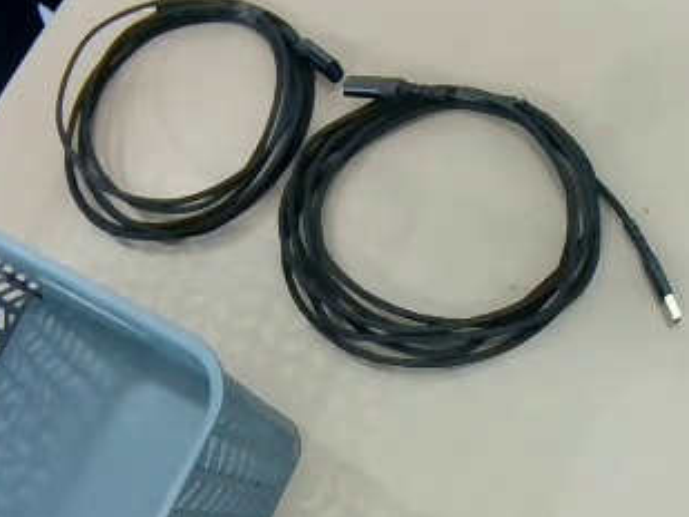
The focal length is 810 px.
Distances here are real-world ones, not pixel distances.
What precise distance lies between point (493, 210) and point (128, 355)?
0.728 feet

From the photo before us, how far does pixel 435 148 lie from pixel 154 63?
7.53 inches

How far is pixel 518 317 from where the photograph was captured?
395mm

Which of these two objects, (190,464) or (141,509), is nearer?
(190,464)

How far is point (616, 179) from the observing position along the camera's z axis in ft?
1.373

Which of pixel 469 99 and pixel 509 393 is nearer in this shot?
pixel 509 393

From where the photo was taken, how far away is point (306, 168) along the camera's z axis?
44.7 centimetres

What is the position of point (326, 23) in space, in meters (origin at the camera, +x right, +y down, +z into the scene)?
(-0.012, -0.145, 0.486)

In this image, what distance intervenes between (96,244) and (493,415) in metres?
0.246

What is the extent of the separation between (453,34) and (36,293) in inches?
11.62

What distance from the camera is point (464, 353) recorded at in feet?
1.288

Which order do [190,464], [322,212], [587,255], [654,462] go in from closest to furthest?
[190,464] → [654,462] → [587,255] → [322,212]

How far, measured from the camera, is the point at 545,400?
1.257ft

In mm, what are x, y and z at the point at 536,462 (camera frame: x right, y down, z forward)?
(92, 97, 373)

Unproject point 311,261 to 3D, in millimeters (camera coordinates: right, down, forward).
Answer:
(-18, 1, 425)

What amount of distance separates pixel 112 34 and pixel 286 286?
0.231 meters

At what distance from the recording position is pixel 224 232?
45.2cm

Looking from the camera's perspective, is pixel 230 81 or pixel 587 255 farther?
pixel 230 81

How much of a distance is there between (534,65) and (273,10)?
16.7 cm

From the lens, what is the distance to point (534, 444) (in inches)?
14.82

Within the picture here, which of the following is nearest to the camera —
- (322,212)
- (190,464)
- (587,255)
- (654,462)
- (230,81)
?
(190,464)

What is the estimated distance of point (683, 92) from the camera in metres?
0.431

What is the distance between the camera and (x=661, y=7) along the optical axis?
0.455 meters
